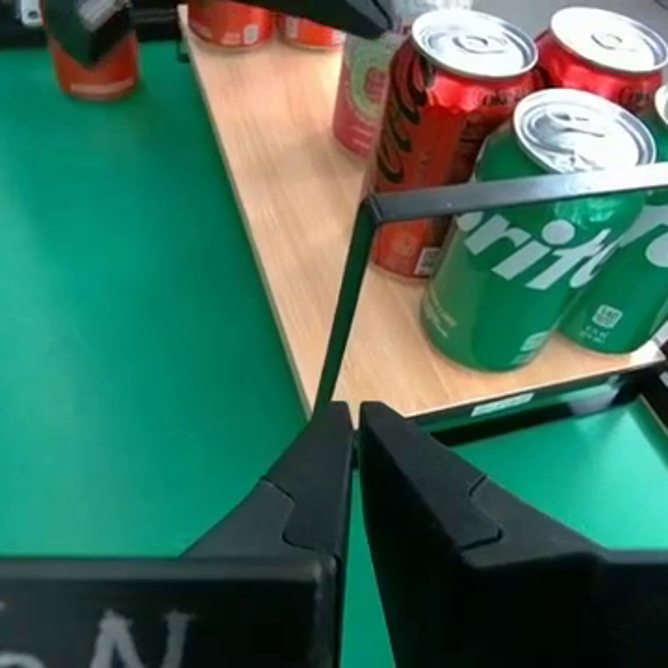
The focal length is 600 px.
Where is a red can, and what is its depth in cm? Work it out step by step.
Pixel: (602, 54)
Endpoints: (539, 36), (661, 74)
Span in the image = √((661 − 539)² + (74 − 36)²) = 128 px
True span ≈ 5.5 cm
Distance = focal length × true span ÷ span in the image = 600 × 5.5 ÷ 128 = 25.8 cm
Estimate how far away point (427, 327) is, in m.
0.299
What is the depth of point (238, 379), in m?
0.333
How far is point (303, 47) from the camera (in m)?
0.466
